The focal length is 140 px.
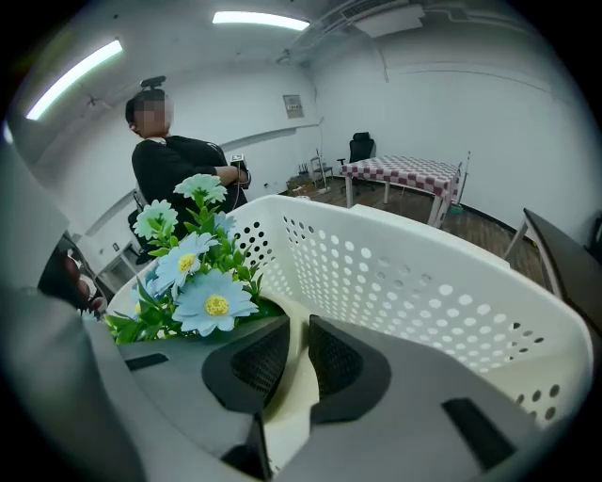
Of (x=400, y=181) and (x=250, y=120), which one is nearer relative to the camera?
(x=400, y=181)

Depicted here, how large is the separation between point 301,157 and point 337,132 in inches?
40.22

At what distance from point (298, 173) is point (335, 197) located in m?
1.268

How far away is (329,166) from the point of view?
11.195ft

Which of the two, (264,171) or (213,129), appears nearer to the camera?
(213,129)

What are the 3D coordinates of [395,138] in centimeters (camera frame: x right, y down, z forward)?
(166.9, -188.6, 192.1)

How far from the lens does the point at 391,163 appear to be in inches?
46.38

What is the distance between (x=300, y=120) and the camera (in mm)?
2586

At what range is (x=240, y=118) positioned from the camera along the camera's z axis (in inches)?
78.14

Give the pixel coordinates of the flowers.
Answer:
[214, 304]

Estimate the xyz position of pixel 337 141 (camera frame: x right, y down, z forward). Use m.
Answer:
(0.816, -2.390, 2.840)

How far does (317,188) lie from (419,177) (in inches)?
97.59

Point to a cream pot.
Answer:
(293, 406)

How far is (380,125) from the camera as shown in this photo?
196.2 centimetres

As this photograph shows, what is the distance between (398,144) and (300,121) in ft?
6.895

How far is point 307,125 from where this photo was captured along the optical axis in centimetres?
272.3

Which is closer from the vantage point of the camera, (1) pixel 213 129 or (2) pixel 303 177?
(1) pixel 213 129

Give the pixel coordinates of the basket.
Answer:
(404,274)

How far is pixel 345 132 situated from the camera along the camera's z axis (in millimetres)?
2549

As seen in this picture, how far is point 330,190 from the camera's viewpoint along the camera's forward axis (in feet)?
9.566
